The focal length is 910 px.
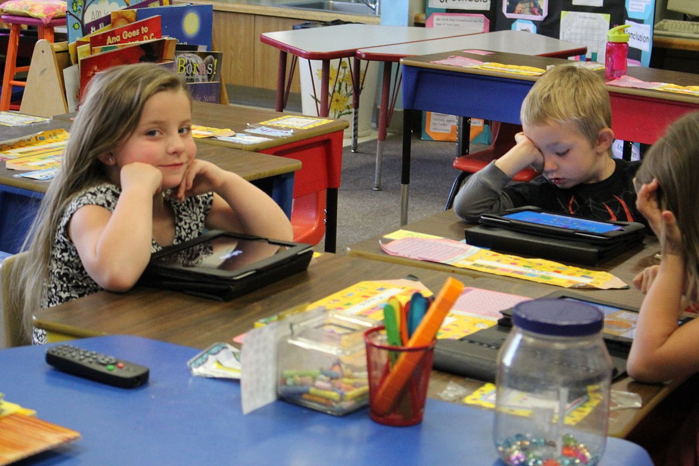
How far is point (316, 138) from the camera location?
2734 millimetres

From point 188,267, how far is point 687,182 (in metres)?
0.74

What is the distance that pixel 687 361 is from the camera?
1164 mm

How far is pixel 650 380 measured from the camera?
3.76ft

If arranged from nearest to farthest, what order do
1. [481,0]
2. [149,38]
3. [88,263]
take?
[88,263] < [149,38] < [481,0]

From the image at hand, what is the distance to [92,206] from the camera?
1.54m

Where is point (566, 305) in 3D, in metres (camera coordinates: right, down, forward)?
(0.22, 0.07, 0.91)

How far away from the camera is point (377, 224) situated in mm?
4184

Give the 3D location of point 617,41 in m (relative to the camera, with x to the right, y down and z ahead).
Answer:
(0.97, -0.69, 3.29)

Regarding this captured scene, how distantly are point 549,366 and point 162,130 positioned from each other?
96 centimetres

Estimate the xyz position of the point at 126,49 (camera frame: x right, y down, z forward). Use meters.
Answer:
(-0.71, -0.59, 2.93)

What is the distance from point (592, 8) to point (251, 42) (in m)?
2.55

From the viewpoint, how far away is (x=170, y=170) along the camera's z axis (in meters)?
1.62

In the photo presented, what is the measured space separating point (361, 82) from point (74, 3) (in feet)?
7.20

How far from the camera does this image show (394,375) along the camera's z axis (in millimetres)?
929

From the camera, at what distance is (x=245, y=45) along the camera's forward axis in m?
6.80

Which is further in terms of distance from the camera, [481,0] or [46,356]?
[481,0]

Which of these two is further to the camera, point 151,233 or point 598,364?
point 151,233

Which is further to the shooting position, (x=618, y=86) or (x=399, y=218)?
(x=399, y=218)

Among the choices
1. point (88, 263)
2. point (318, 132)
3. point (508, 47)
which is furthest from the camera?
point (508, 47)

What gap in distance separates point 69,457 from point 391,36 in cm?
422

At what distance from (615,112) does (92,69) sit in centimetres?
174

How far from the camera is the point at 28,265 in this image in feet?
5.26
